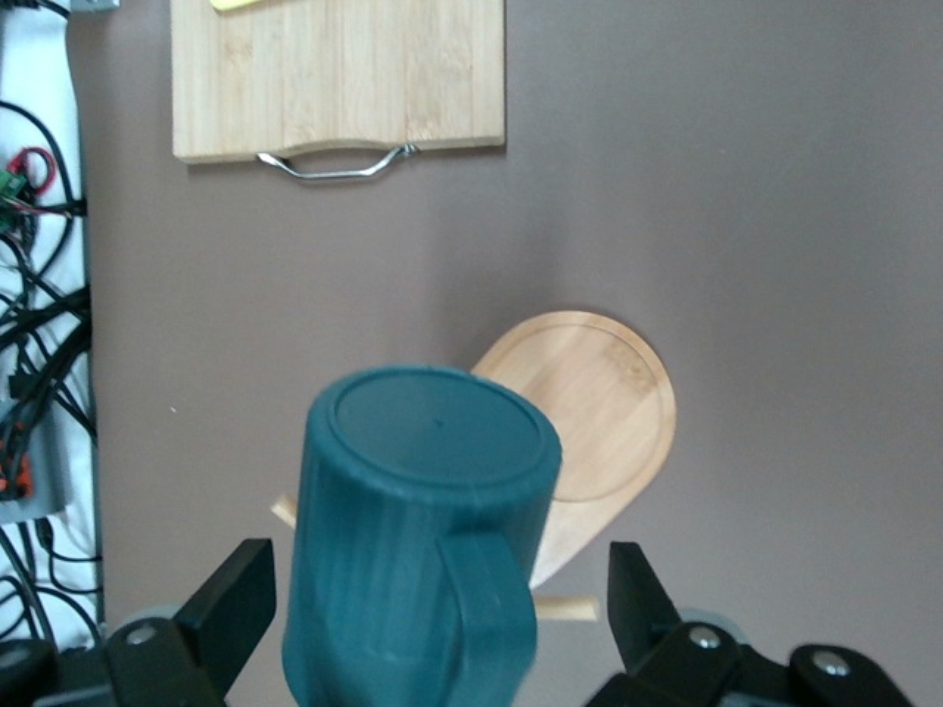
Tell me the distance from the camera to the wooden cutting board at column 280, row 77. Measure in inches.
The distance between the lens and the wooden cutting board at column 280, row 77 is 15.7 inches.

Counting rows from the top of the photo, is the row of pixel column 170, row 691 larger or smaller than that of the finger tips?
The row number is larger for pixel column 170, row 691.

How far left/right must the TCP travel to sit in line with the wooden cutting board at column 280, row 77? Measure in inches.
With respect to the gripper tips, the lateral displacement of the wooden cutting board at column 280, row 77 is 5.0 inches left.

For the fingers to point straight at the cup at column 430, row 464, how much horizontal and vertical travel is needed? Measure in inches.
The end effector points straight at the cup after shifting 0.1 inches left and 1.4 inches up.

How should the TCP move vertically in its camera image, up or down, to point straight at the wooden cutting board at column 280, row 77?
Judging by the wrist camera, the tool tip reaches alignment with the wooden cutting board at column 280, row 77 by moving up.

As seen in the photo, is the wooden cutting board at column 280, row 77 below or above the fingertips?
In the photo, the wooden cutting board at column 280, row 77 is above the fingertips.

